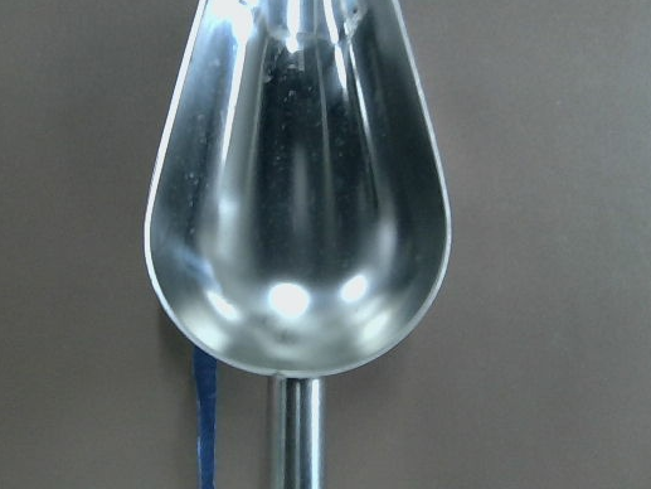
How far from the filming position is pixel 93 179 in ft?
0.75

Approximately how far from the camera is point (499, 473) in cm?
22.6

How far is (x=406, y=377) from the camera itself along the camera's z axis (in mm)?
226

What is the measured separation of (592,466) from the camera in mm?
227

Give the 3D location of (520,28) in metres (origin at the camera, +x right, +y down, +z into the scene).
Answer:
(0.076, -0.085, 0.231)

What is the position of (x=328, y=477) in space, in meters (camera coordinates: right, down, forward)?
(0.001, 0.089, 0.225)

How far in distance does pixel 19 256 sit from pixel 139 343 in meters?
0.06

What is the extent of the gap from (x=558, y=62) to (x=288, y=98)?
10.7 cm

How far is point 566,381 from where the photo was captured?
227mm

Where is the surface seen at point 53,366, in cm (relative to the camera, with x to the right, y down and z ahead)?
(-10.7, 4.8, 22.5)

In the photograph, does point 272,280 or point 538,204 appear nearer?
point 272,280

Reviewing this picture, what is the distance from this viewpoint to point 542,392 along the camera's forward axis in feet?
0.74

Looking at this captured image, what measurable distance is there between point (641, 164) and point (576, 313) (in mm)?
63

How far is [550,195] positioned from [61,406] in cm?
20.8

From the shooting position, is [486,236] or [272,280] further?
[486,236]

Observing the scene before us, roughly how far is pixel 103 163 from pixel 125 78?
0.115 feet

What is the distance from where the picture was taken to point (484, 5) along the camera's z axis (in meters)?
0.23

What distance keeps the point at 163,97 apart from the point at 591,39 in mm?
170

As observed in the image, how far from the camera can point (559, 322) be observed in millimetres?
228

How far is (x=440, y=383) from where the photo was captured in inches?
8.92
